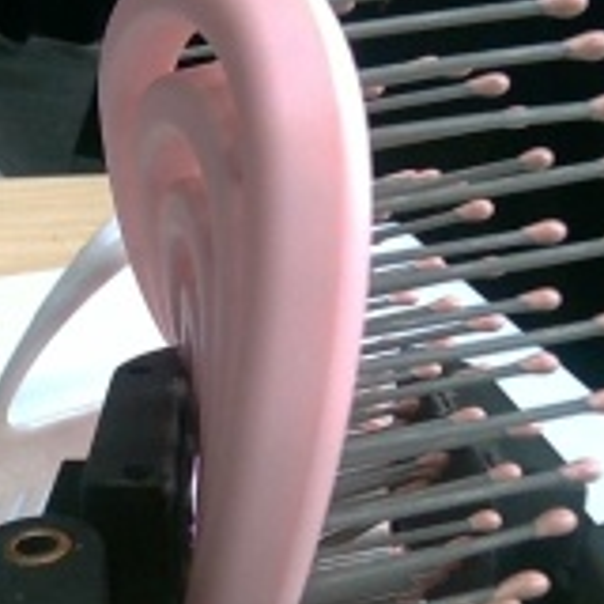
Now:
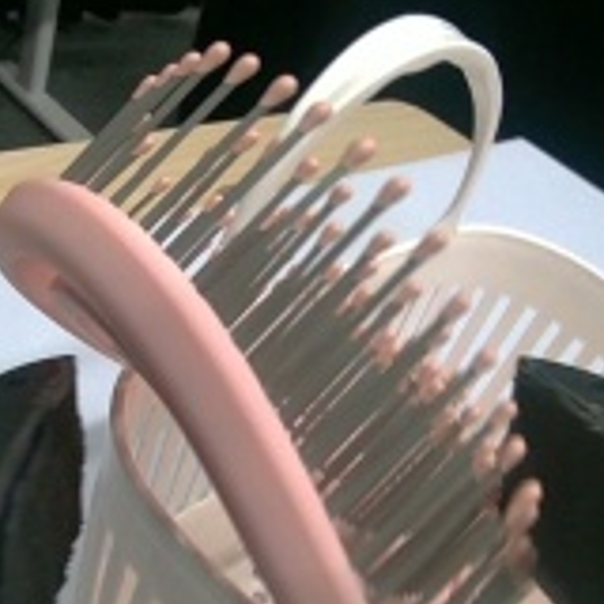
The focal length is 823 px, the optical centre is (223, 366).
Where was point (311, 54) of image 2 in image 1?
hidden
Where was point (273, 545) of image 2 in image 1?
moved
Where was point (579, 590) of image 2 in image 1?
on the gripper
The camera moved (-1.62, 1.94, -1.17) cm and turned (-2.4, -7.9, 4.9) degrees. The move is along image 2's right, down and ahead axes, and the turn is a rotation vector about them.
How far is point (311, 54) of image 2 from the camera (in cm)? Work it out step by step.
Match in image 1: hidden, so can't triangulate
Estimated depth: about 155.4 cm
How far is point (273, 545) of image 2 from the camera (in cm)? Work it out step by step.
Match in image 1: it moved, so can't triangulate
Estimated depth: about 7.5 cm
